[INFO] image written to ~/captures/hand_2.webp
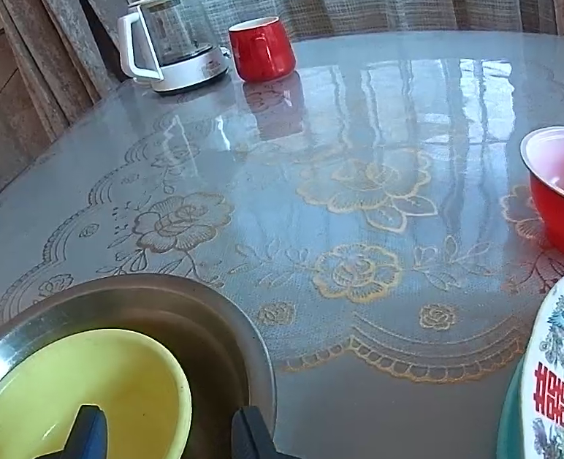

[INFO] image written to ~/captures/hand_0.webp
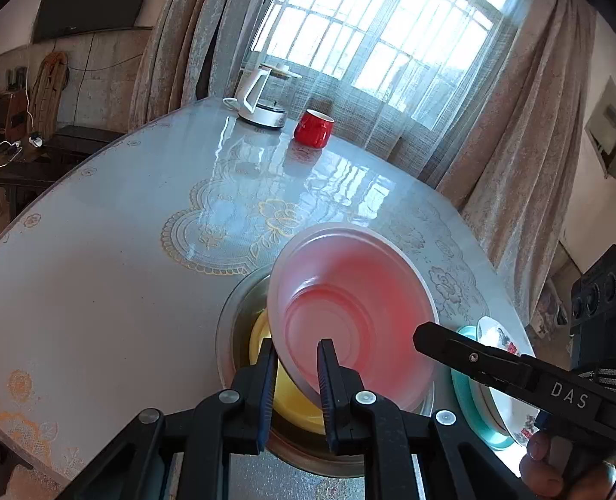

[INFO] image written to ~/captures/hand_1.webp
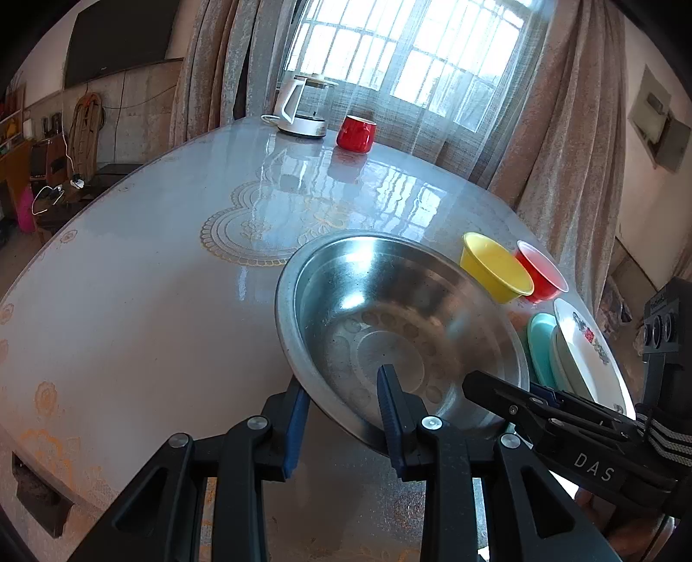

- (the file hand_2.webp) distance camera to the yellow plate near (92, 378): 20.6 cm.
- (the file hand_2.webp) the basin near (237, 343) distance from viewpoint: 17.6 cm.
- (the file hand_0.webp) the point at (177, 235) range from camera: 26.0 cm.
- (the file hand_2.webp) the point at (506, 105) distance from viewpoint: 45.6 cm.
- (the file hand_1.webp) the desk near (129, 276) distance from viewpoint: 16.9 cm.
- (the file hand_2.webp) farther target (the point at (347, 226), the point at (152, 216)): The point at (152, 216).
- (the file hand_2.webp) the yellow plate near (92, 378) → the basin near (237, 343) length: 9.0 cm.
